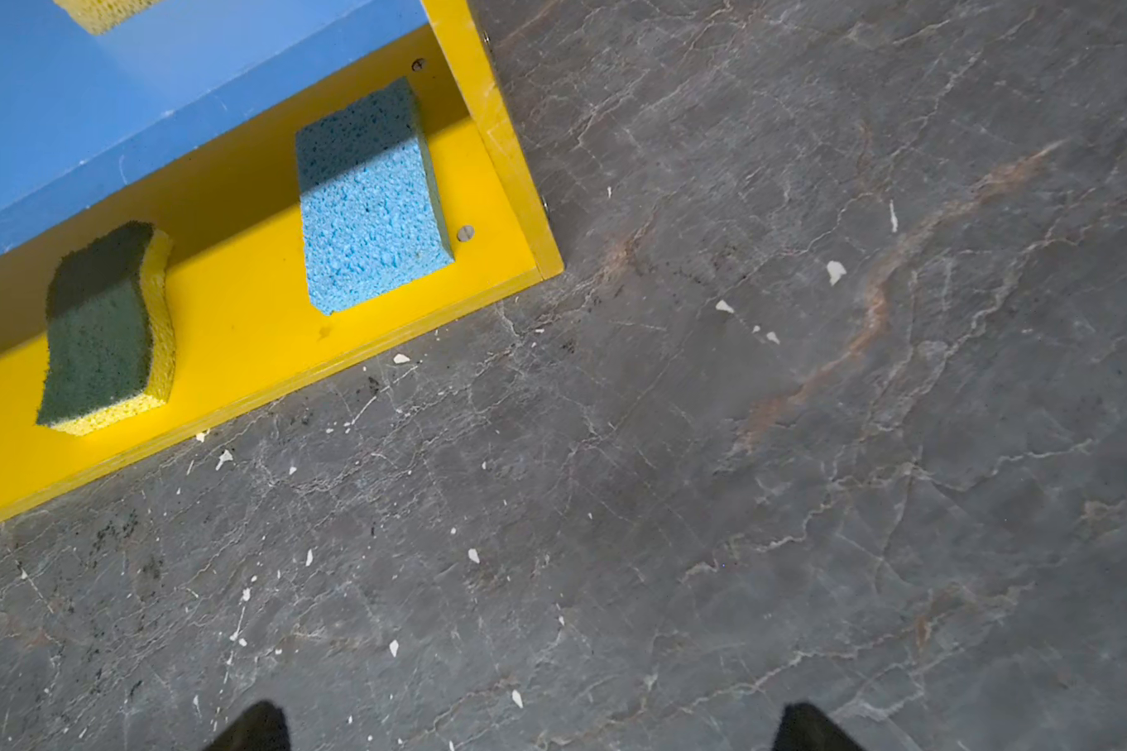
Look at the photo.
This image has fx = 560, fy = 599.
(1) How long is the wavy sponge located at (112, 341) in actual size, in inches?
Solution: 4.6
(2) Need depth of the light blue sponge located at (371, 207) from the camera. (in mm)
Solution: 296
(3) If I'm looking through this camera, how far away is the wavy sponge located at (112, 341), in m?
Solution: 0.304
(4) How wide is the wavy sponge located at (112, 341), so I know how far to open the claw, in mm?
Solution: 75
